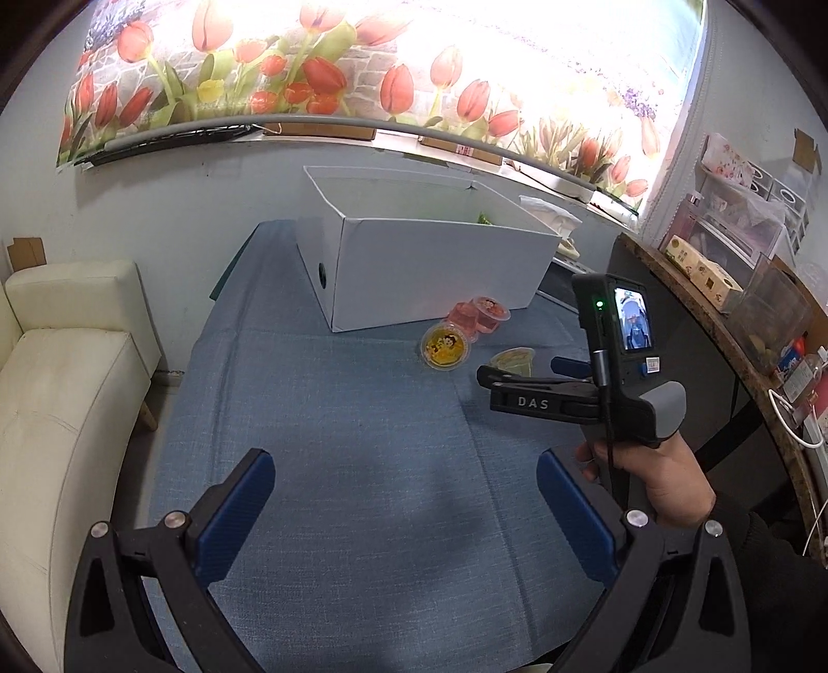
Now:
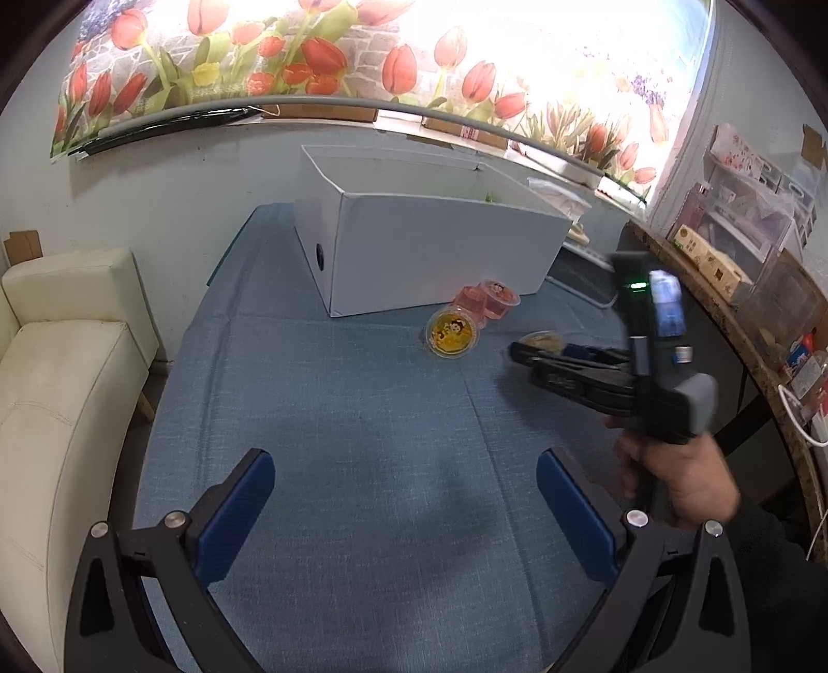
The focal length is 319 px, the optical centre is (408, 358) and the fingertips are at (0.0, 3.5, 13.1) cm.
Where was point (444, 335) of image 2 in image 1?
[437, 349]
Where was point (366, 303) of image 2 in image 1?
[365, 319]
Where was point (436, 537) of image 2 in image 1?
[429, 534]
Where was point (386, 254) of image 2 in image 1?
[384, 274]
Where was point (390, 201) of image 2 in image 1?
[388, 225]
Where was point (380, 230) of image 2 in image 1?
[378, 253]
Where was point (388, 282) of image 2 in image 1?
[386, 299]
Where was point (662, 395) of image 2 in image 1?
[628, 403]
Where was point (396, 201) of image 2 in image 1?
[394, 224]
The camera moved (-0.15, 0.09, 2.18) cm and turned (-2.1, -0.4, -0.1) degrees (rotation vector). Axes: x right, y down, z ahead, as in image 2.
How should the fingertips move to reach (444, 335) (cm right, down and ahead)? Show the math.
In image 1: (437, 349)
Lens distortion: small
Without the rotation = (437, 349) rotated by (2.1, 0.4, 0.1) degrees = (439, 337)
Shift in x = 439 - 444 = -5 px, too small to triangulate
Estimated depth ≈ 27.9 cm
Right of the camera = (x - centre x) × depth / focal length = (444 - 408) × 27.9 / 319 = 3.1 cm
Down from the camera = (y - centre y) × depth / focal length = (335 - 358) × 27.9 / 319 = -2.0 cm
From the fingertips = (right, down, depth) - fingertips = (3.1, -2.0, 27.9) - (0.0, 3.5, 13.1) = (3.1, -5.5, 14.8) cm
Would closing now pinch that exact spot? no
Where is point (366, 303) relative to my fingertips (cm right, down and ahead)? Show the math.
In image 1: (365, 319)
Lens distortion: small
Without the rotation = (365, 319) rotated by (2.1, 0.4, 0.1) degrees = (367, 307)
Shift in y = 307 - 303 = 4 px, too small to triangulate
Estimated depth ≈ 29.4 cm
Right of the camera = (x - centre x) × depth / focal length = (366 - 408) × 29.4 / 319 = -3.9 cm
Down from the camera = (y - centre y) × depth / focal length = (303 - 358) × 29.4 / 319 = -5.1 cm
From the fingertips = (right, down, depth) - fingertips = (-3.9, -5.1, 29.4) - (0.0, 3.5, 13.1) = (-3.9, -8.6, 16.3) cm
Would closing now pinch that exact spot? no
